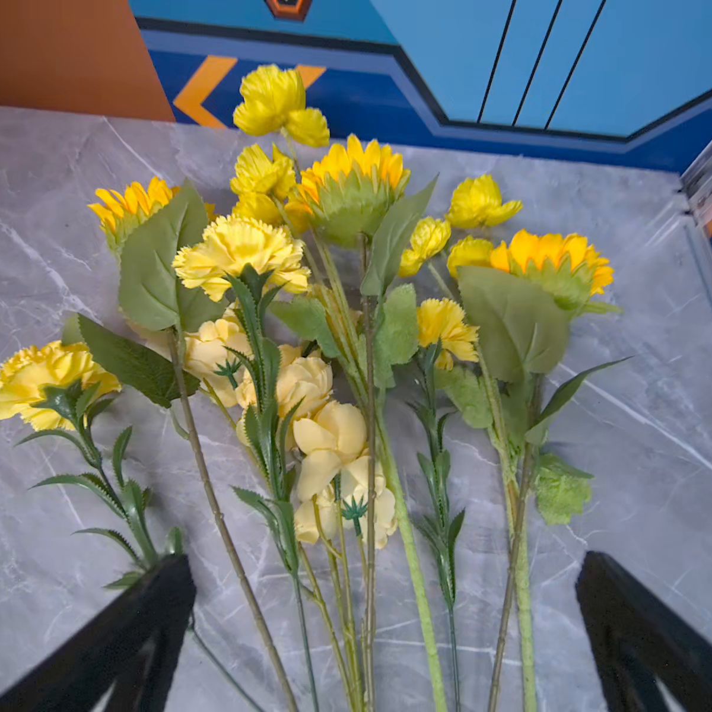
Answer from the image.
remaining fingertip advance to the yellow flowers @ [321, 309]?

Only counting the approach direction, the yellow flowers @ [321, 309] are forward of the fingertip plane by 20.2 centimeters.

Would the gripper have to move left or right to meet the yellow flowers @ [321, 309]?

The lateral correction needed for the yellow flowers @ [321, 309] is to the left.

